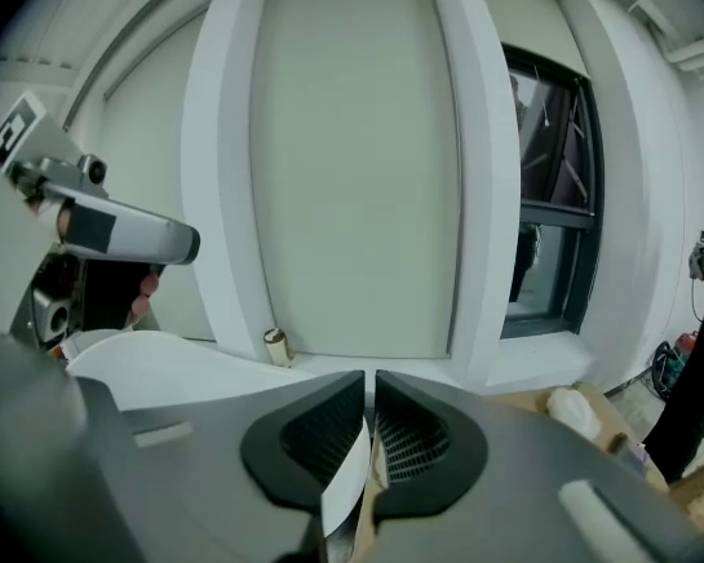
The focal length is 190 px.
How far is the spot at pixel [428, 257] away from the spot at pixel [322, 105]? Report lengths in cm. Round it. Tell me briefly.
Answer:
The distance of the spot at pixel [428, 257] from the spot at pixel [322, 105] is about 70cm.
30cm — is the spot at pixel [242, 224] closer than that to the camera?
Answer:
no
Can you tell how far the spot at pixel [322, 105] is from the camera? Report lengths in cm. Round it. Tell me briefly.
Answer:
From where the picture was taken, the spot at pixel [322, 105] is about 58cm away.
